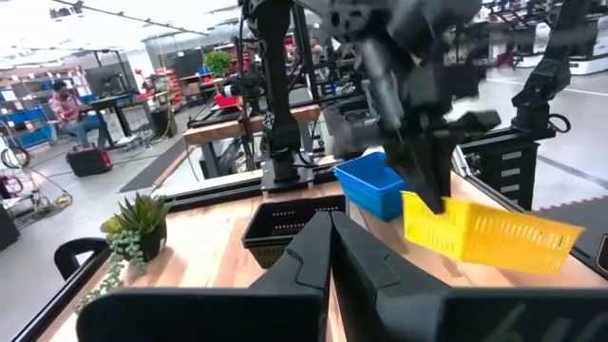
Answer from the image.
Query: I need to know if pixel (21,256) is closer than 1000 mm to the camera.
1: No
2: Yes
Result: 1
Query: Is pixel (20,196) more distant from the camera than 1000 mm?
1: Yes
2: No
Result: 1
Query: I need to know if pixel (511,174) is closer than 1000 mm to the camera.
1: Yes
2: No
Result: 1
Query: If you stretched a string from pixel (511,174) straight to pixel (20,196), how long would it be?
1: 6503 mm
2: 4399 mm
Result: 2
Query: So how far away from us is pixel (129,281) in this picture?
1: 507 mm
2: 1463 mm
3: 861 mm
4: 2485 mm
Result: 1
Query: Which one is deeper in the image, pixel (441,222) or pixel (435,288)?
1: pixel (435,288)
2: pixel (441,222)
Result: 2
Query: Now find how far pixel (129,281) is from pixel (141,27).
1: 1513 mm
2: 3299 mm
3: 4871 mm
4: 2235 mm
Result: 3
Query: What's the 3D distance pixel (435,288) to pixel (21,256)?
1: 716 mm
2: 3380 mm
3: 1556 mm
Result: 2
